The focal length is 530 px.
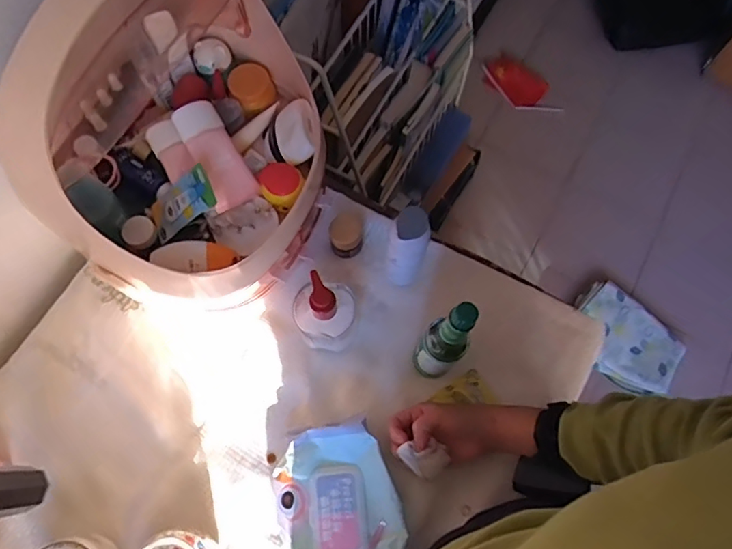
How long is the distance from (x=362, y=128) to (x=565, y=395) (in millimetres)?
608

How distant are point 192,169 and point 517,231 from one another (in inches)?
46.59

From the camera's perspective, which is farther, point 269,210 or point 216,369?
point 216,369

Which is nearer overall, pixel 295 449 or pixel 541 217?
pixel 295 449

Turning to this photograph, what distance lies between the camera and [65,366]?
0.67 metres

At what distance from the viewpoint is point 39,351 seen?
0.68 metres

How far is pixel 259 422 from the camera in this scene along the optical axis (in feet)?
2.14

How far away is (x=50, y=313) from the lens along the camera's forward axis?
69.4 centimetres

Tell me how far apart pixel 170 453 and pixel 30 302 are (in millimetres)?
287

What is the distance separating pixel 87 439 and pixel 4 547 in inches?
5.27

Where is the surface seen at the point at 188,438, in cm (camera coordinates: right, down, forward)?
(-21.5, 19.8, 64.3)

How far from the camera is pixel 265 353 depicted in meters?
0.68

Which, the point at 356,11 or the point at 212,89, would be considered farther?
the point at 356,11

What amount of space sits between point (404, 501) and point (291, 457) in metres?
0.14

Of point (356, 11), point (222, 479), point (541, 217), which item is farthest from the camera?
point (541, 217)

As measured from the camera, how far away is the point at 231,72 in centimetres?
60.5

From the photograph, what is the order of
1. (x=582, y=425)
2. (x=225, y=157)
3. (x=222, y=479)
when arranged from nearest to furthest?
(x=582, y=425)
(x=225, y=157)
(x=222, y=479)

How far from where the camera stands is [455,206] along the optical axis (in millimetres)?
1529

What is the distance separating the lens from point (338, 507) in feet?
1.96

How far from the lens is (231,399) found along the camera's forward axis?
2.164 feet

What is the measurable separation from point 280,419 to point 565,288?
111.8cm

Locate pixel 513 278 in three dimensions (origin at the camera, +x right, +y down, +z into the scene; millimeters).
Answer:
(196, 5, 708)

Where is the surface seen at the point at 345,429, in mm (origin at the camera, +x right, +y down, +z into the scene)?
(-23, 178, 616)
